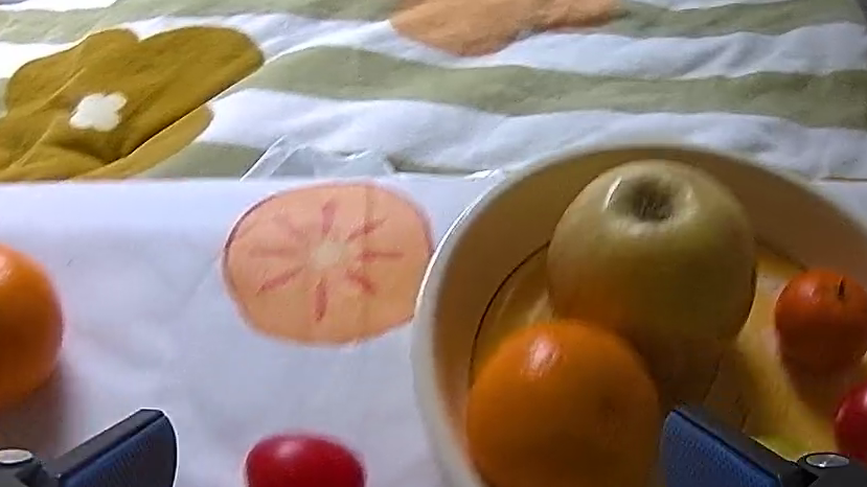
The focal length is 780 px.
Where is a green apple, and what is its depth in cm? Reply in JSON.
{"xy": [654, 248], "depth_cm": 22.8}
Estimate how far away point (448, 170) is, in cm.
61.2
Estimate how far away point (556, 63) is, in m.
0.711
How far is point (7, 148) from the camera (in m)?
0.632
